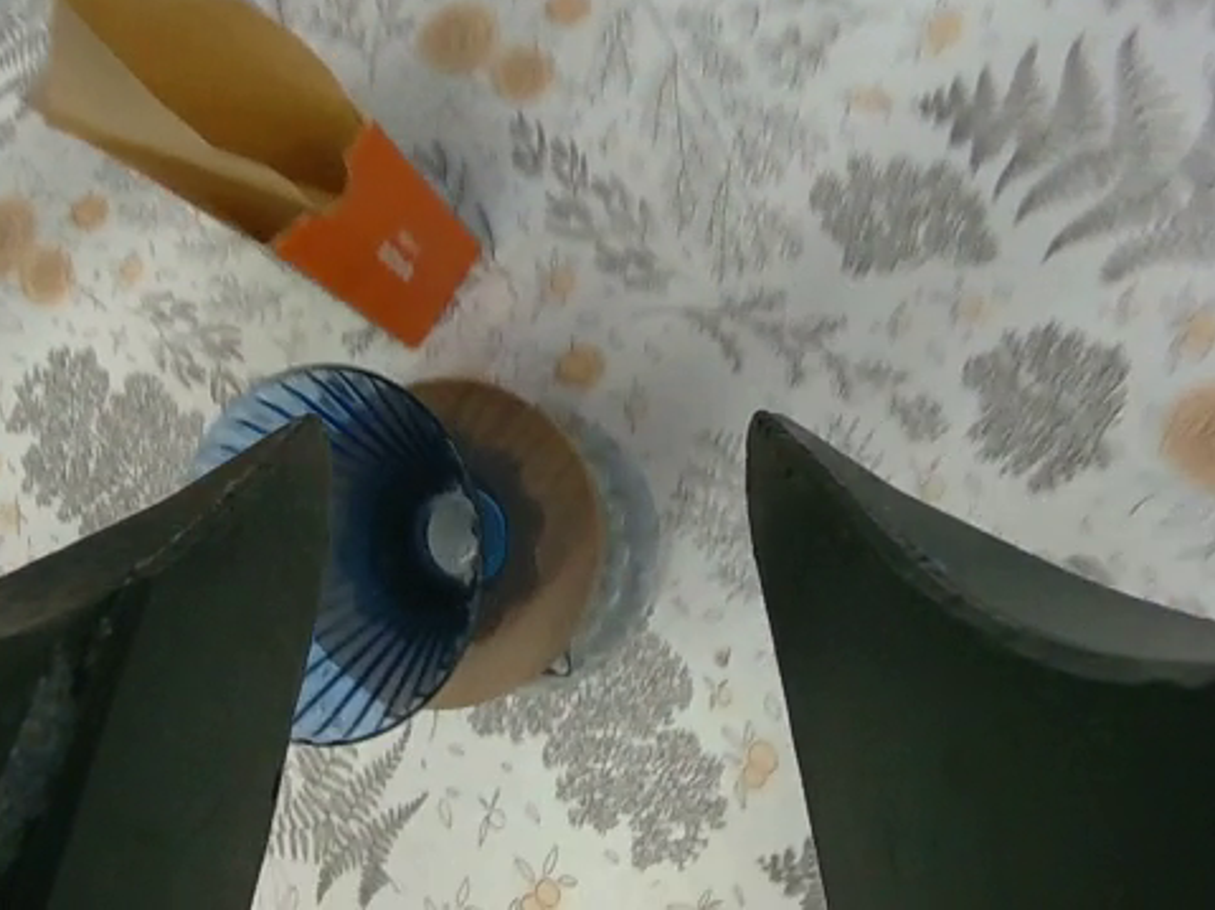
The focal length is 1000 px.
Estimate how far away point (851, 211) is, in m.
0.407
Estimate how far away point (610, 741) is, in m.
0.378
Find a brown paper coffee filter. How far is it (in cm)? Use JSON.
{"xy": [521, 455], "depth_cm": 30.5}
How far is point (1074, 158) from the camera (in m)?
0.390
